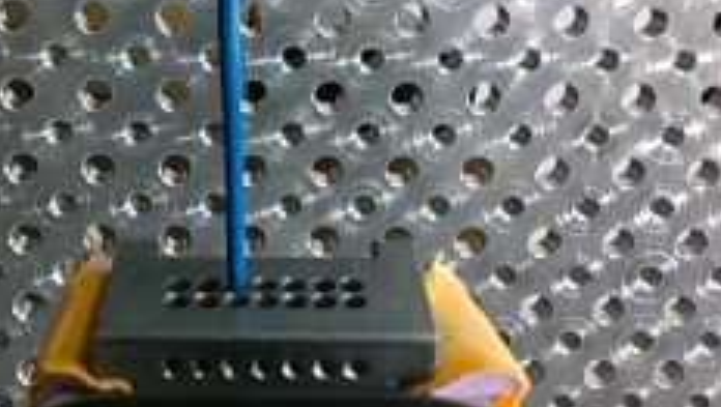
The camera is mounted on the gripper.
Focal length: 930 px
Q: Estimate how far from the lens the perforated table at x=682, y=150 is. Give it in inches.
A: roughly 10.2 in
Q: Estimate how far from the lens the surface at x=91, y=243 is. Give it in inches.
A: roughly 9.7 in
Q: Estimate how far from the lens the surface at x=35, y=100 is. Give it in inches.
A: roughly 9.1 in
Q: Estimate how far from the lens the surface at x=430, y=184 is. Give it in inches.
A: roughly 10.0 in
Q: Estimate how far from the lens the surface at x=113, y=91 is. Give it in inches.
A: roughly 9.3 in
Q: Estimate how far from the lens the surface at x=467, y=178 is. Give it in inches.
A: roughly 10.1 in
